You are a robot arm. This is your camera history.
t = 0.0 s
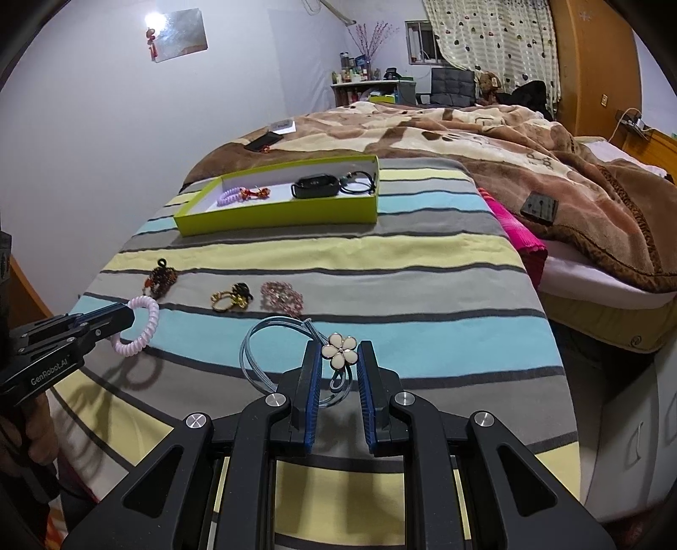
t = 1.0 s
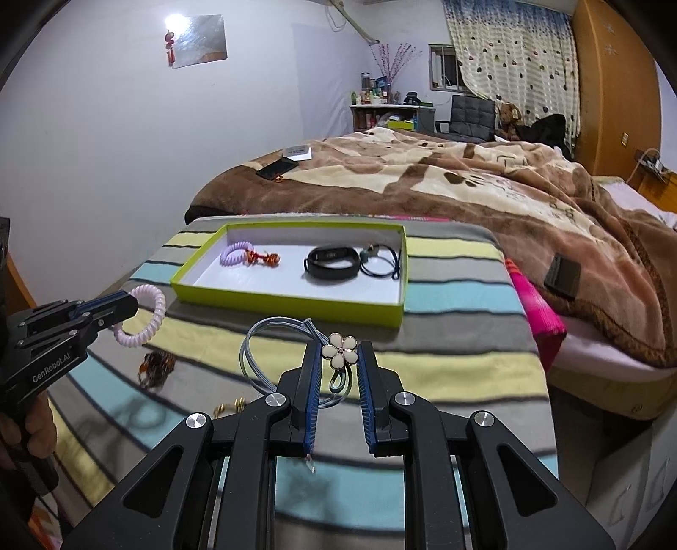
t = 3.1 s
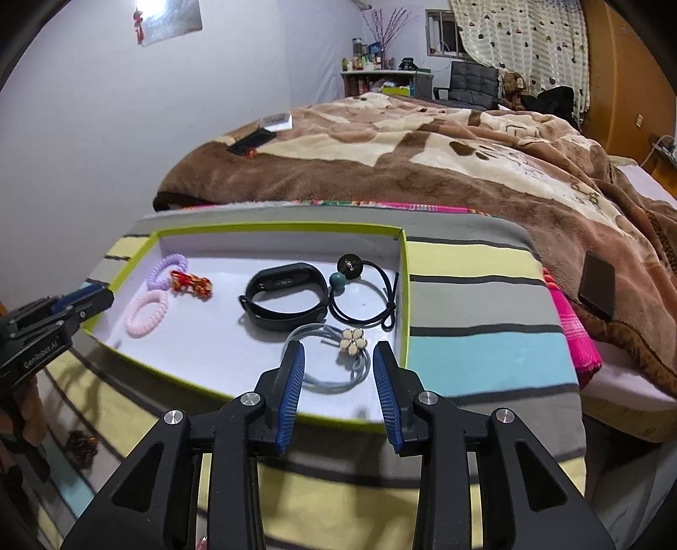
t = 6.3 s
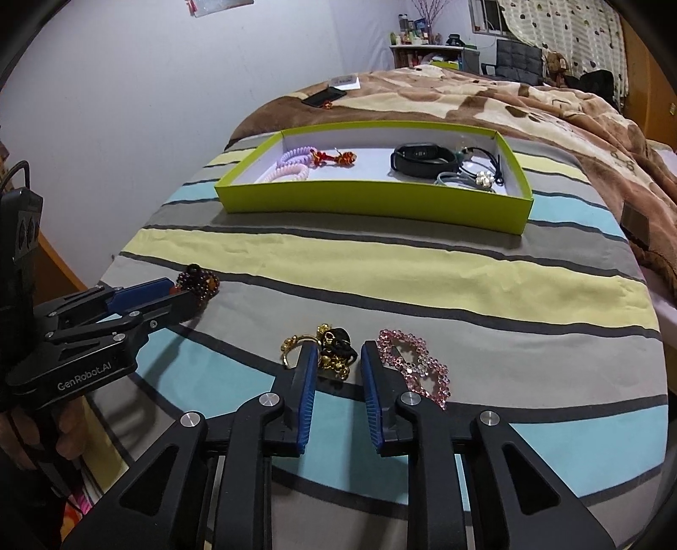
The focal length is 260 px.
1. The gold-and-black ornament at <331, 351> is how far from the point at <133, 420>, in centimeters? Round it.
approximately 15 centimetres
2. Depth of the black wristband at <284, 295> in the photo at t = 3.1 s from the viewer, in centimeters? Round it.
approximately 21 centimetres
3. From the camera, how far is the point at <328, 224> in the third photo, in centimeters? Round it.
approximately 22 centimetres
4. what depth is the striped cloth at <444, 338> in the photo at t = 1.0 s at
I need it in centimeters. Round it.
approximately 23 centimetres
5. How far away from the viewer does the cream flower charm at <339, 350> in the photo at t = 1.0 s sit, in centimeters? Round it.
approximately 12 centimetres
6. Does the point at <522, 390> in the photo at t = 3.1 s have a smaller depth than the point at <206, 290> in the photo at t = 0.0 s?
yes
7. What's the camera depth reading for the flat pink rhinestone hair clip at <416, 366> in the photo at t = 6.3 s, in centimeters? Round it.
approximately 12 centimetres
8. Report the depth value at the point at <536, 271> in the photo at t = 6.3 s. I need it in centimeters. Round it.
approximately 13 centimetres
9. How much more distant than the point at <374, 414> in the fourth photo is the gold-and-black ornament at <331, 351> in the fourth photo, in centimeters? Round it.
approximately 5 centimetres
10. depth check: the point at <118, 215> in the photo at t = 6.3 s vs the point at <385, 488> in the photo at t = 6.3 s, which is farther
the point at <118, 215> in the photo at t = 6.3 s
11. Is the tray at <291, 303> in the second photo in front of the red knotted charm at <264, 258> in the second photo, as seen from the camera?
yes
